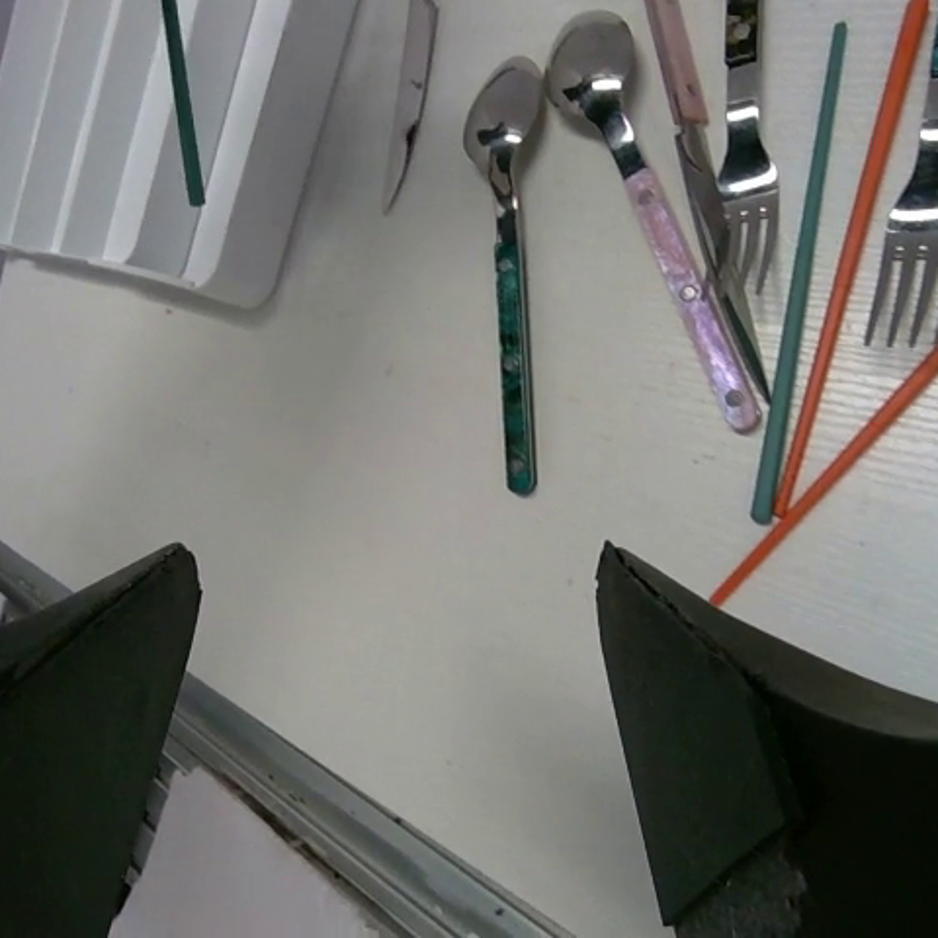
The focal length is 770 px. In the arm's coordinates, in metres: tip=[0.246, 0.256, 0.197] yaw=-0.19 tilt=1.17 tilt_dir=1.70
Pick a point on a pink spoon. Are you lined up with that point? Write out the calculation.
Pink spoon: at (595, 79)
Going straight down, the gripper lands at: (687, 592)
Gap right in the image ≈ -0.023 m
Gap up in the image ≈ 0.222 m
Image right, in the arm's axes = (cos(yaw), sin(yaw)) = (cos(-0.19), sin(-0.19)) = (0.982, -0.189)
Image up, in the arm's axes = (-sin(yaw), cos(yaw)) = (0.189, 0.982)
Move = gap right × image right + gap up × image up = -0.023 × (0.982, -0.189) + 0.222 × (0.189, 0.982) = (0.019, 0.222) m
Goal = tip + move = (0.246, 0.256) + (0.019, 0.222) = (0.265, 0.478) m
Distance to move = √(0.019² + 0.222²) = 0.223 m
Lined up (within 0.02 m)? 0.223 ≥ 0.02, so no
